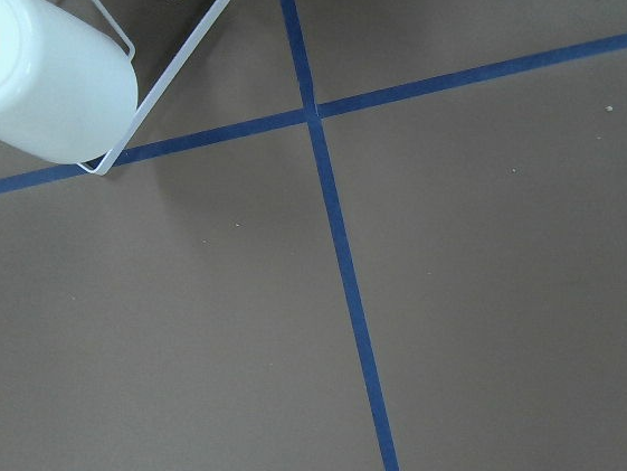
measured depth of pixel <502, 18>: 0.35 m.
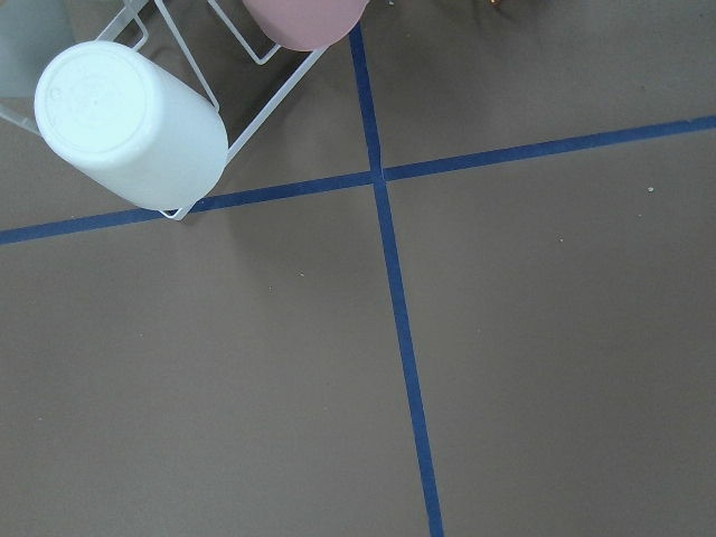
measured depth of pixel <452, 27>: 0.39 m.
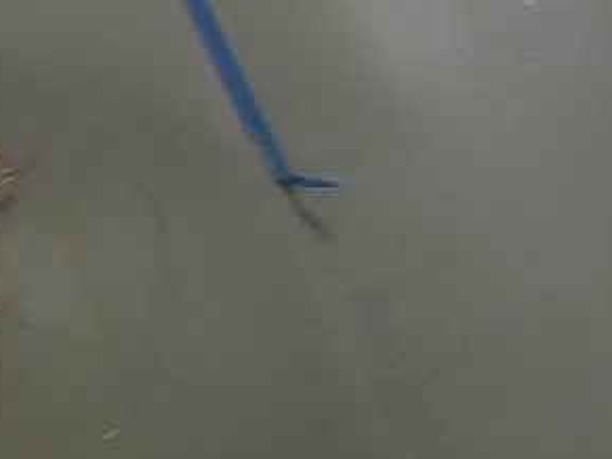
measured depth of pixel <507, 108>: 0.42 m.
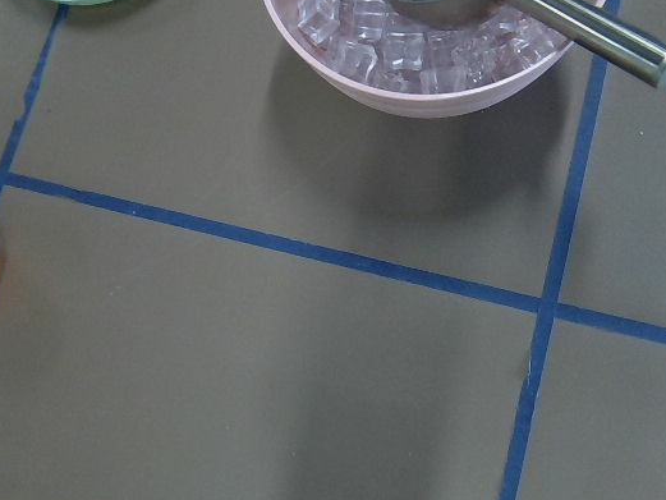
measured depth of pixel <322, 54>: 0.36 m.
